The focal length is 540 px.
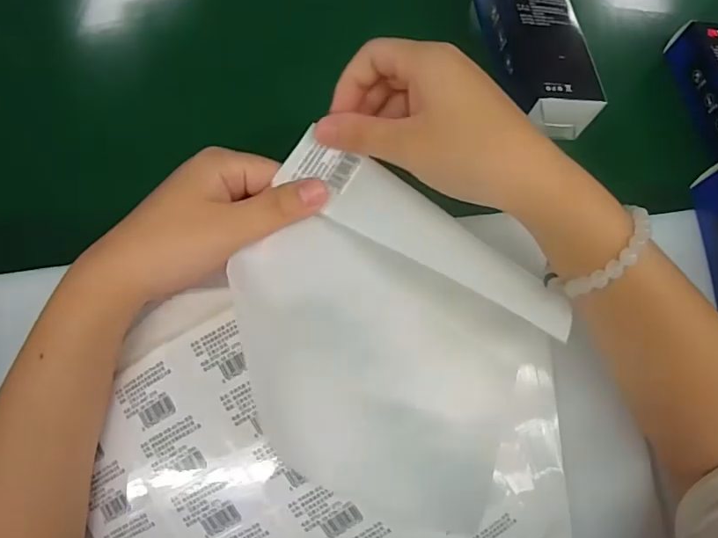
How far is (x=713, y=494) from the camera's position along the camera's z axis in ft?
0.742

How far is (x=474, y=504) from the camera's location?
0.260 m

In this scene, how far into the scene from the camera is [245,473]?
0.257 meters

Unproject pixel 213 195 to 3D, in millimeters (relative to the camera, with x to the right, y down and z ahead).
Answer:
(-73, -35, 261)

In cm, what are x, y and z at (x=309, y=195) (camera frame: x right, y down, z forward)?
(-2.5, -3.6, 26.5)

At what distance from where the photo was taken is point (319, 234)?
28.7 centimetres

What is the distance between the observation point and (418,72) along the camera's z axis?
0.246 metres

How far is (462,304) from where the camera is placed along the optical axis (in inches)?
11.86

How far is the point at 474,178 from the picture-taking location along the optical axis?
244mm

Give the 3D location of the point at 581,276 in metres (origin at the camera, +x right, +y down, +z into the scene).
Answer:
(0.104, 0.004, 0.240)

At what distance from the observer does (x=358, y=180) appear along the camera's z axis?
28.1cm

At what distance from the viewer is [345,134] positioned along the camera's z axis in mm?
270
